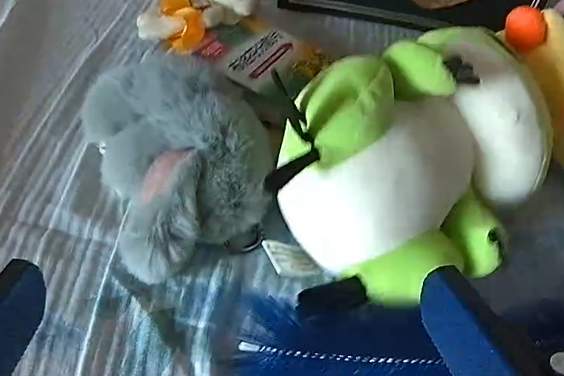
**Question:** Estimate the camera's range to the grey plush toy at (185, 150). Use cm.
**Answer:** 25.5 cm.

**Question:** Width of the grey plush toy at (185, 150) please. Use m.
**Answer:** 0.102 m.

